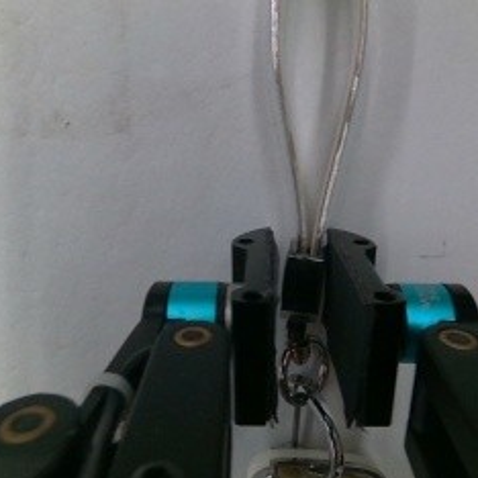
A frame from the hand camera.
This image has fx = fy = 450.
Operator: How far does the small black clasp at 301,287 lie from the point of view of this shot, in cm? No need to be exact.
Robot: 9
